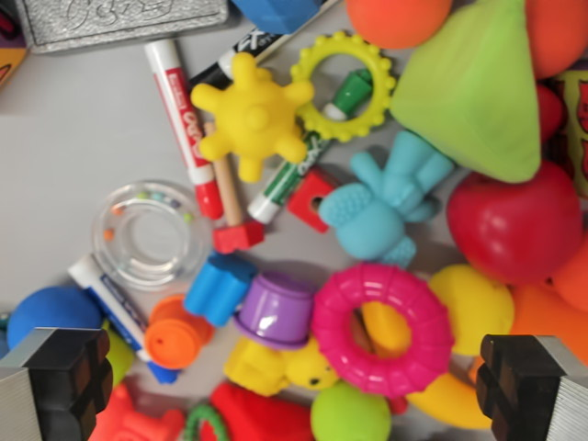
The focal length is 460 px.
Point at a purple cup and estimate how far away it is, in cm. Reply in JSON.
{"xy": [274, 316], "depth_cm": 31.8}
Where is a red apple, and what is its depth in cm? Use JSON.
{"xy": [517, 231], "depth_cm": 27.2}
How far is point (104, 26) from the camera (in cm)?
28.2
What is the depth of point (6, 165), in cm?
33.9
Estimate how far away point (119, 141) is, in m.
0.330
